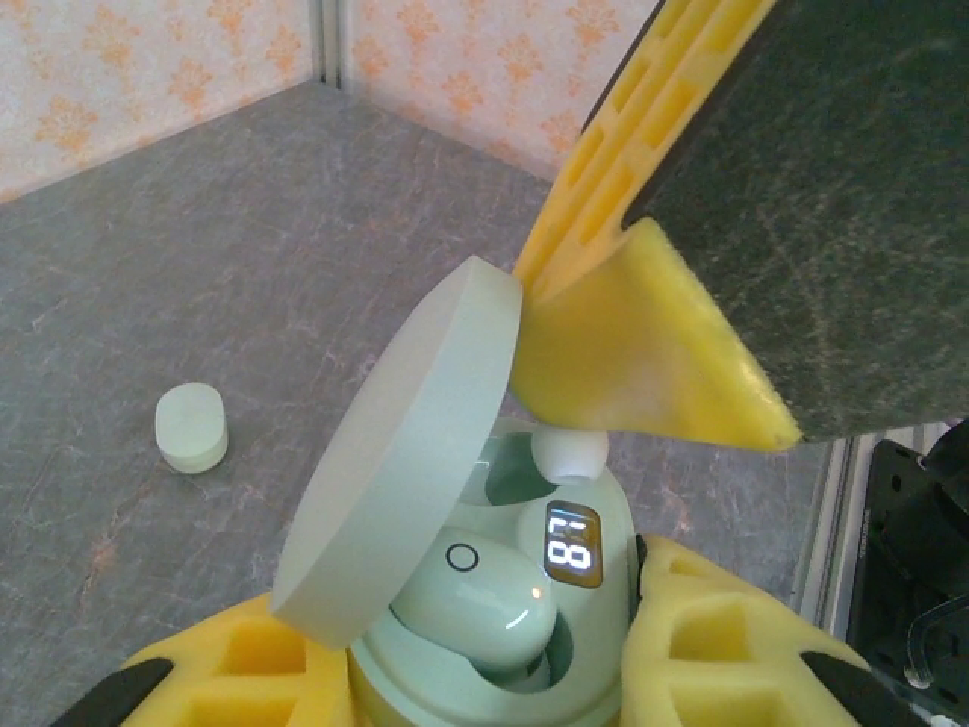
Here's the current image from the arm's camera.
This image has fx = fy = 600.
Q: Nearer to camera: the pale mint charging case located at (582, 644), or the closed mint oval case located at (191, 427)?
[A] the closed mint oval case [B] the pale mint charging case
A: B
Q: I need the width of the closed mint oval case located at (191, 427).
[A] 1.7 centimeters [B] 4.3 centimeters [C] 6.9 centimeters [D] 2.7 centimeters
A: B
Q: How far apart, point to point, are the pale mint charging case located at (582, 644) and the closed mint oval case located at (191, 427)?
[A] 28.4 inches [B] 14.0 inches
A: B
